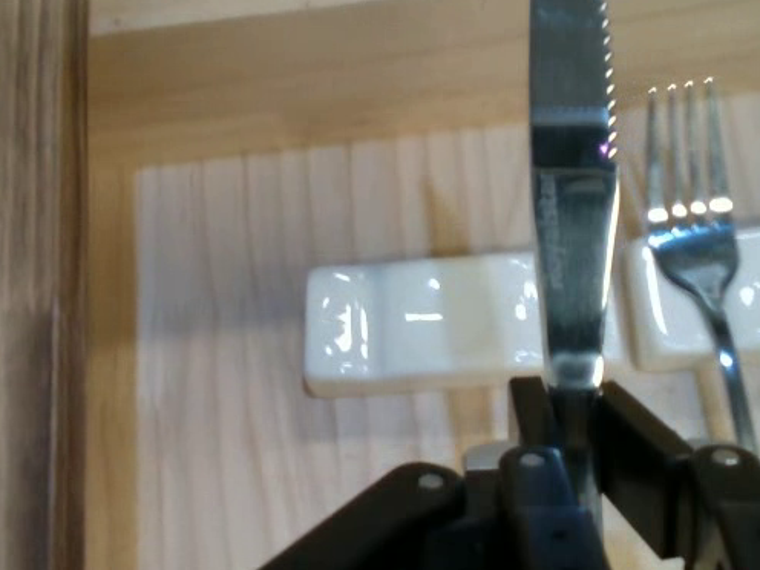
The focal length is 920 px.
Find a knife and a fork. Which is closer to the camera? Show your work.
Knife: at (570, 88), depth: about 17.0 cm
Fork: at (690, 233), depth: about 30.3 cm
Depths: 17.0 < 30.3
Closer to the camera: knife
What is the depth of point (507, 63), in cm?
30.4
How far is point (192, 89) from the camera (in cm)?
30.5
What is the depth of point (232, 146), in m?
0.34
